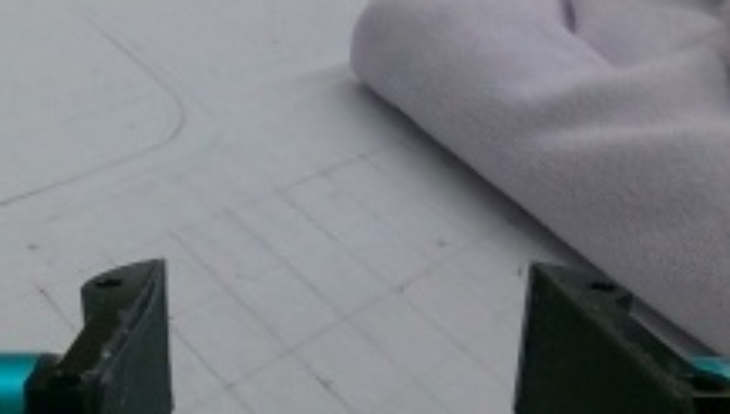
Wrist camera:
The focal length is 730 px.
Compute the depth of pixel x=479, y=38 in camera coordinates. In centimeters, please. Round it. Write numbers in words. Twenty-four centimetres
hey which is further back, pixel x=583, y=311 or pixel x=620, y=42 Pixel x=620, y=42
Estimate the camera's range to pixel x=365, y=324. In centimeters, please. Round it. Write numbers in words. Nineteen centimetres
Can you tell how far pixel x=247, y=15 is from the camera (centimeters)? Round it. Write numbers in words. Thirty-one centimetres
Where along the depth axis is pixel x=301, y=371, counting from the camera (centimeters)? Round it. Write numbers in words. Seventeen centimetres
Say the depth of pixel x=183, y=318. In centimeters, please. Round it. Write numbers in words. Seventeen centimetres
